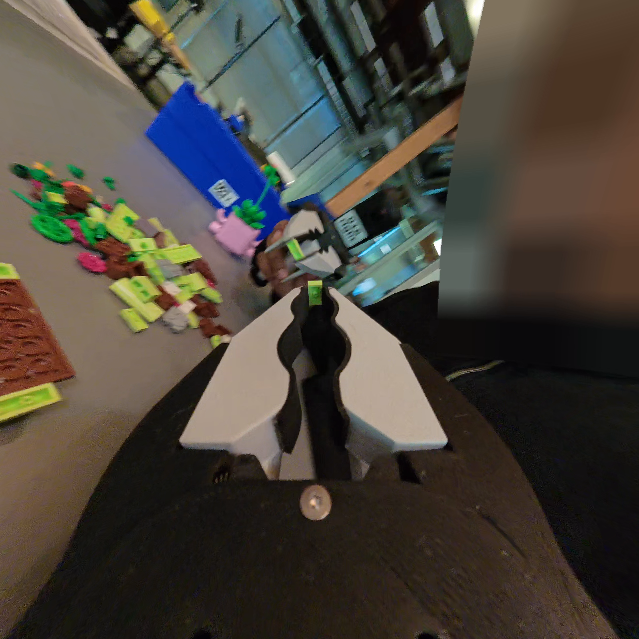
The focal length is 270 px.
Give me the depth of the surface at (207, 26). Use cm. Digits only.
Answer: 458.7
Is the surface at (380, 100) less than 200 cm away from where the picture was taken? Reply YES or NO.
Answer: NO
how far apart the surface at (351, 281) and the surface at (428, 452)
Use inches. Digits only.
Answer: 177.6
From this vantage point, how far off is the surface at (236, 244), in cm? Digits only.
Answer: 40.8
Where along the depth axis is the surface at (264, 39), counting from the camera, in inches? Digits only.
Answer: 188.1
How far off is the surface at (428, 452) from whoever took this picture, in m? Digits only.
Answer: 0.063
